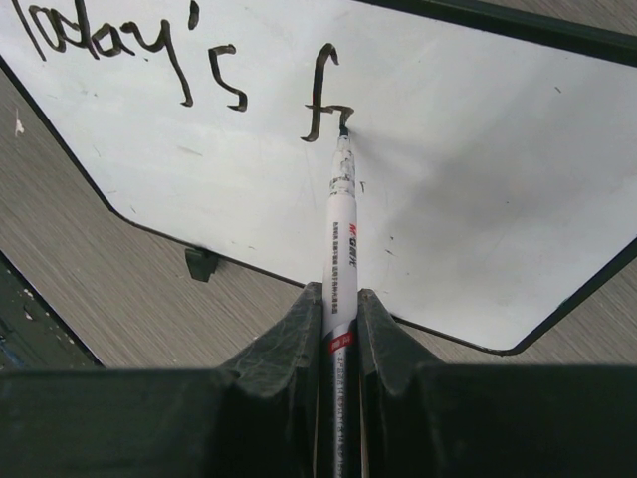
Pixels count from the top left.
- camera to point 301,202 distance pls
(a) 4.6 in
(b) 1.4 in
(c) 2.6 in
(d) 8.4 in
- d
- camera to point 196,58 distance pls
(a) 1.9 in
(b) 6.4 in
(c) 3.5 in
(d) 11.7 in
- b
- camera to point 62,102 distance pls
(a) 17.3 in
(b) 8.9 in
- b
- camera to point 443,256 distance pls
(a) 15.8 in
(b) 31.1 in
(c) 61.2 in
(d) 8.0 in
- d
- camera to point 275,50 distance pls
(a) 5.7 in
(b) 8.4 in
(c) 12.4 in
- a
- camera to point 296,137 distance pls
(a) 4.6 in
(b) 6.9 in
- b
